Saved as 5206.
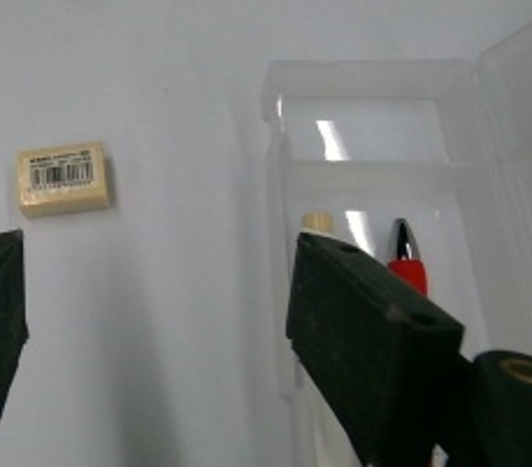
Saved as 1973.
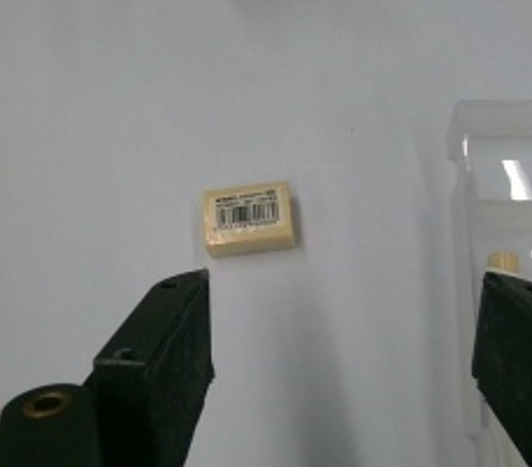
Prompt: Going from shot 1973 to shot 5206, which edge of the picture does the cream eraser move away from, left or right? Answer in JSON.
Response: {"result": "right"}

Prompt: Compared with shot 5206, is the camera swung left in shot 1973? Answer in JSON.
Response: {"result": "yes"}

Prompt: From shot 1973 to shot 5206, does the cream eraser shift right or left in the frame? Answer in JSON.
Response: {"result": "left"}

